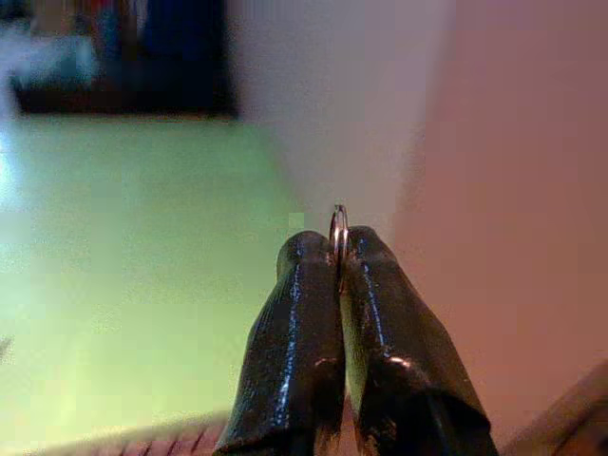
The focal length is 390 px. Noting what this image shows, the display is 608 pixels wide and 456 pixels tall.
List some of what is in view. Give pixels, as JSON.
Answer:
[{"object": "thin metal ring", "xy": [338, 232]}]

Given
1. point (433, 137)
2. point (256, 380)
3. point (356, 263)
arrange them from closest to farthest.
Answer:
point (256, 380), point (356, 263), point (433, 137)

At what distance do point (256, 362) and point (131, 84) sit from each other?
1046 mm

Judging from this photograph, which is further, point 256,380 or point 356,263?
point 356,263

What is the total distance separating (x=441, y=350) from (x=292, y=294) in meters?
0.03

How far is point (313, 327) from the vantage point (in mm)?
62

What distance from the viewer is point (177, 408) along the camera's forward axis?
27.9 centimetres

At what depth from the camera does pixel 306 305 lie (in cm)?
6.6

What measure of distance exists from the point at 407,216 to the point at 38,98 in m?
0.98

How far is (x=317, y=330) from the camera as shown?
0.204 ft

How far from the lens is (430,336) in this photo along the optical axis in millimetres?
62

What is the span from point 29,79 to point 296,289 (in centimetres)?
108.9

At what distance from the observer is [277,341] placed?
0.200 feet

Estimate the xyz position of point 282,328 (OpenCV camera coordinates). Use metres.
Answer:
(-0.004, 0.016, 0.062)

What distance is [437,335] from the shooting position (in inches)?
2.49

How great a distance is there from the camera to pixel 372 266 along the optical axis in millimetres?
76

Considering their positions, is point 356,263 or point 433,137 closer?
point 356,263

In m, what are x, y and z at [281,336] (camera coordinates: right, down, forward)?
(-0.004, 0.018, 0.061)
